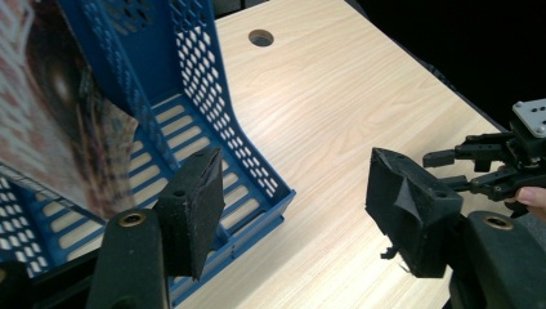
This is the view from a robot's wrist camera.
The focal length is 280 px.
Input: Checking: how far is the point at [411, 192] from my camera right now, in centimetres? Format: JSON
Output: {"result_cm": 7.8}
Input: Checking: how far is the point at [227, 101] from my camera right now, in centimetres? Format: JSON
Output: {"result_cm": 32.3}
Input: Checking: how far is the point at [254, 148] from my camera right now, in centimetres? Format: JSON
Output: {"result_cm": 33.0}
Input: Checking: how far is the point at [394, 215] from my camera right now, in centimetres? Format: JSON
Output: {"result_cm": 8.5}
Input: Checking: how far is the point at [298, 162] from my camera right now, in centimetres? Format: JSON
Output: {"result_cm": 42.9}
Input: Checking: how far is the point at [407, 125] from my camera right now, in centimetres? Format: JSON
Output: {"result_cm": 49.6}
Input: The point at [256, 252] is how far from the camera, in centimetres? Format: JSON
Output: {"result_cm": 35.9}
Input: Roughly how far is the point at [254, 148] from the point at [256, 252] in the actual scene, in centimetres? Format: JSON
Output: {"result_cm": 13.6}
